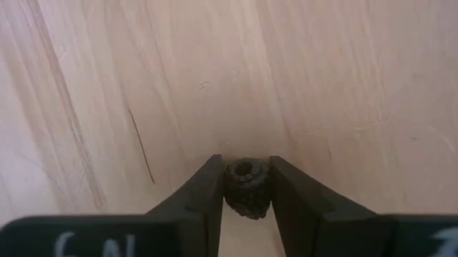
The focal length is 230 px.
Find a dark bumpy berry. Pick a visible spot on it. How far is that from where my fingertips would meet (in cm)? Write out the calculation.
Where the fingertips would meet: pixel (250, 166), depth ≈ 10.9 cm
Dark bumpy berry: pixel (247, 175), depth ≈ 9.0 cm
Ahead = object depth − fingertip depth = 9.0 − 10.9 = -1.9 cm
Right of the fingertips ≈ -0.3 cm
Down from the fingertips ≈ 0.1 cm
Distance = √(ahead² + right² + down²) = √((-1.9)² + (-0.3)² + 0.1²) = 1.9 cm
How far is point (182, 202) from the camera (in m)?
0.06
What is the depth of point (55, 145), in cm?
10.7
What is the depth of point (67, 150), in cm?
10.7
